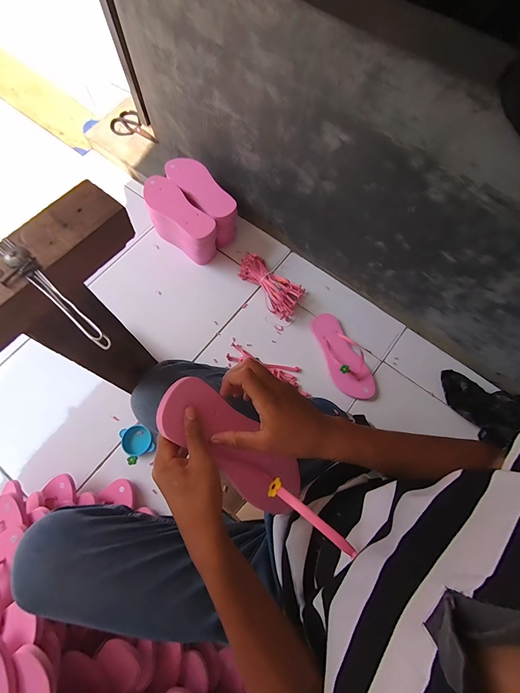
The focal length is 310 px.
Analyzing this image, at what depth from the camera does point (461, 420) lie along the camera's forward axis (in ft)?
2.448

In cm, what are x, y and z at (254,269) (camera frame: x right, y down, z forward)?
(-1.6, -21.3, 85.0)

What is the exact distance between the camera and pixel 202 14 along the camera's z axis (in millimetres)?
560

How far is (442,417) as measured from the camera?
0.757m

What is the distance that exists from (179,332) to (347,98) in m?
0.611

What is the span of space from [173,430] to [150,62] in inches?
34.31

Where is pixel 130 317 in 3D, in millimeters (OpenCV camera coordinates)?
(-350, -78, 835)

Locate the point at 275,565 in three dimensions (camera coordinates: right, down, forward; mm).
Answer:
(21, 300, 424)

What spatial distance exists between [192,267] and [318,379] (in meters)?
0.493

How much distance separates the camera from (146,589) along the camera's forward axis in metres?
0.349

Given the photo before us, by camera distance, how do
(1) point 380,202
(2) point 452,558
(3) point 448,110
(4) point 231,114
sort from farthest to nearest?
(4) point 231,114, (1) point 380,202, (3) point 448,110, (2) point 452,558

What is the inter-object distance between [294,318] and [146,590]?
0.648m

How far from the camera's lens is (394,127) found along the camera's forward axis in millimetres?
501

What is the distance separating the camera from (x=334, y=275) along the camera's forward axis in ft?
2.893

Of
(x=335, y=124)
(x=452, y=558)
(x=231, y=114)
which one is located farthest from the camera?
(x=231, y=114)

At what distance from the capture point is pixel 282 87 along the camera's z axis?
1.868 ft

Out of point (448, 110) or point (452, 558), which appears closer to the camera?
point (452, 558)

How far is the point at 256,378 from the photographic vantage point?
0.338 metres

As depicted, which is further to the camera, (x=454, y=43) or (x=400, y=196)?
(x=400, y=196)

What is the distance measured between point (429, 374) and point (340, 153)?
565 millimetres

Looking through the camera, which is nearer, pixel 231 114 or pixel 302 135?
pixel 302 135

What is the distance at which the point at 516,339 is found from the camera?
646 millimetres

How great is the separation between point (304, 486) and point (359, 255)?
56.1 cm
